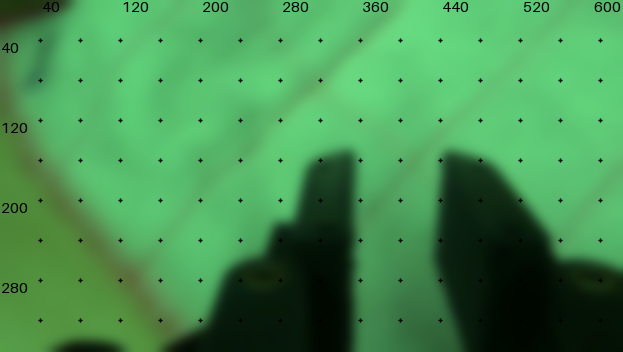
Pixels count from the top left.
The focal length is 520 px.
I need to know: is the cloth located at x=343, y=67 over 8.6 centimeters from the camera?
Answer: yes
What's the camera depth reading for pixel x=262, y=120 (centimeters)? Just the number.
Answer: 18.3
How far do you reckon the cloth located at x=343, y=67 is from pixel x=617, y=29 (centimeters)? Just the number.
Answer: 10.9
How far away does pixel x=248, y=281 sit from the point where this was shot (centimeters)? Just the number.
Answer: 7.2
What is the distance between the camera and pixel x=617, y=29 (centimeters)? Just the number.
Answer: 19.3
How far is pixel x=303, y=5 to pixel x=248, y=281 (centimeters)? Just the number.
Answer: 16.4
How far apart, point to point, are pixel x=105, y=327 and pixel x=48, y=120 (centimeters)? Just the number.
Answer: 8.3
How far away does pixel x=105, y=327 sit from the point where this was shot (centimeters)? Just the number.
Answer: 14.8
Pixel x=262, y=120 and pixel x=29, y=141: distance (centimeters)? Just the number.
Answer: 8.1
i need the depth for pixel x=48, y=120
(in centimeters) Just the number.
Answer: 19.0
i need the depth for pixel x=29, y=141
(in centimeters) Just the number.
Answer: 18.5
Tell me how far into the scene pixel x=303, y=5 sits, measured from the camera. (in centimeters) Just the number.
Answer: 21.3
